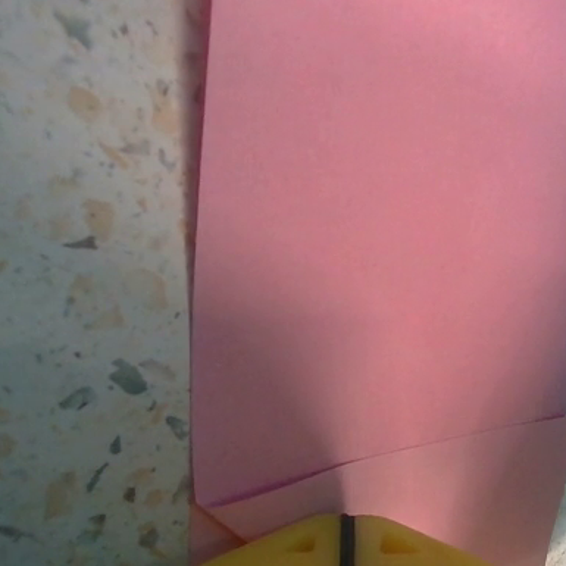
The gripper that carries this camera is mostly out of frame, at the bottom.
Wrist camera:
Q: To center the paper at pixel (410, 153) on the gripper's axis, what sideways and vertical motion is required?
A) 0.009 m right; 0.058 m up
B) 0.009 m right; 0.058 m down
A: A)
